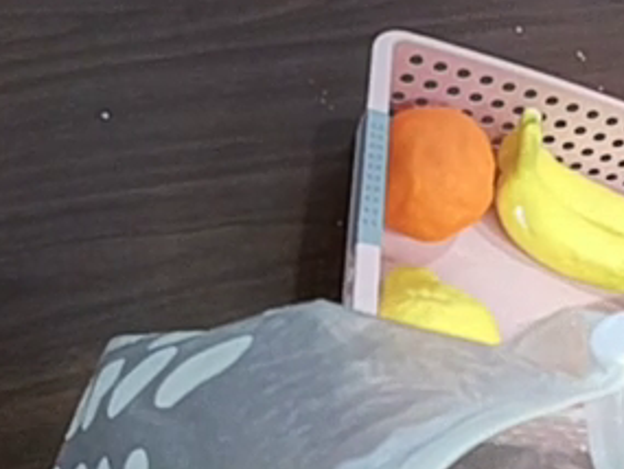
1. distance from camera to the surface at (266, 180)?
43.3 cm
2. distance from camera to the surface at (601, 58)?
59.0 cm
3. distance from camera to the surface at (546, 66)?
56.0 cm
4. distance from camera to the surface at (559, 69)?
56.4 cm
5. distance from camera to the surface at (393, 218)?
40.0 cm
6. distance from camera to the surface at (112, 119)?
42.8 cm
